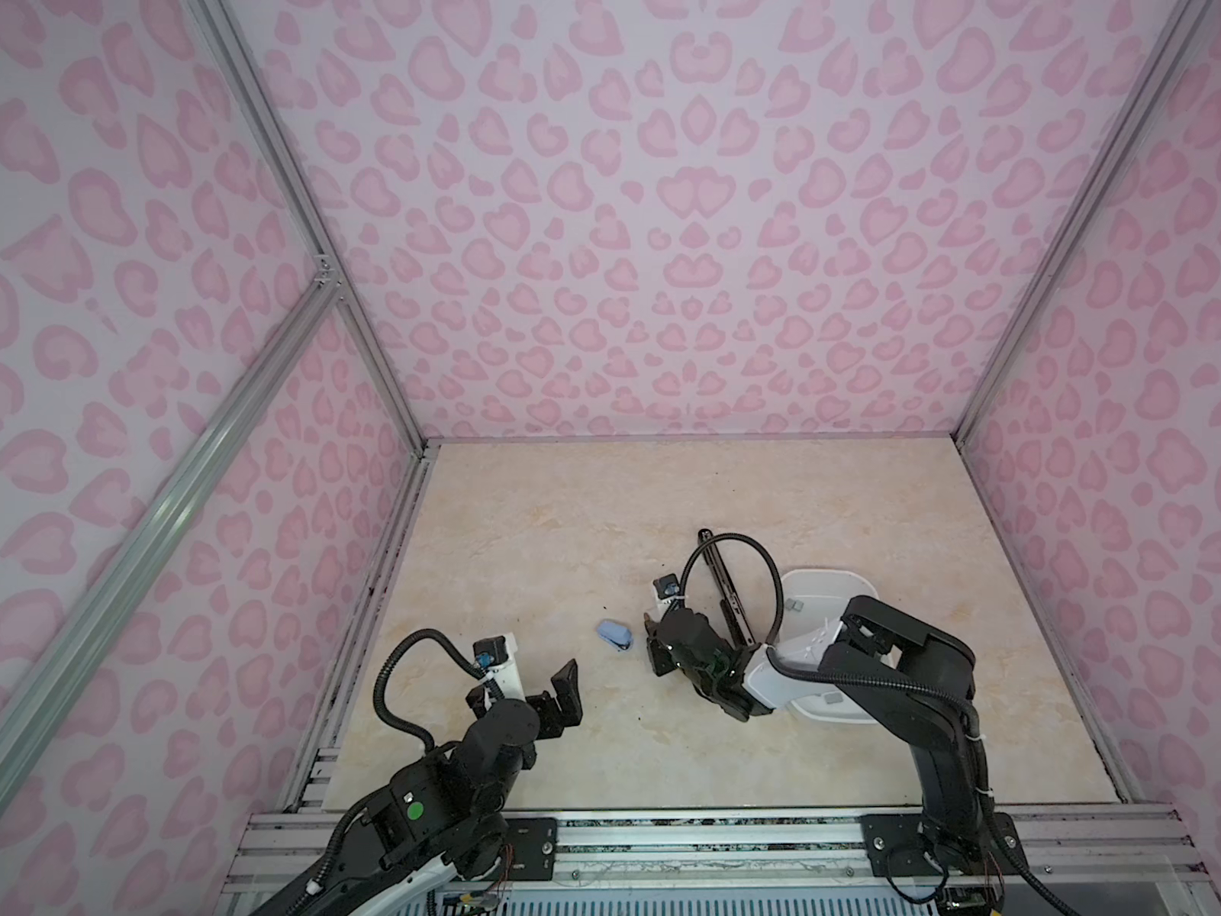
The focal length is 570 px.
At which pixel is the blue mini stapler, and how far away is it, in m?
(620, 637), 0.915 m
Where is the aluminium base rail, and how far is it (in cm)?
(1106, 850), 74.8 cm
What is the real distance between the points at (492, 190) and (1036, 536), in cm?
111.3
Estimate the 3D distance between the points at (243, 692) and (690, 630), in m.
0.61
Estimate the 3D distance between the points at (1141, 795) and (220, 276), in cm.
146.2
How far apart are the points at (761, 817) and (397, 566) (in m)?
0.75
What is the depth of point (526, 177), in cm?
87.4
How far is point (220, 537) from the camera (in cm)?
74.1
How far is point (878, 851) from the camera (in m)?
0.74
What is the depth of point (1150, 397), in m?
0.81
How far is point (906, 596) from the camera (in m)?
0.99
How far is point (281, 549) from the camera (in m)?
0.86
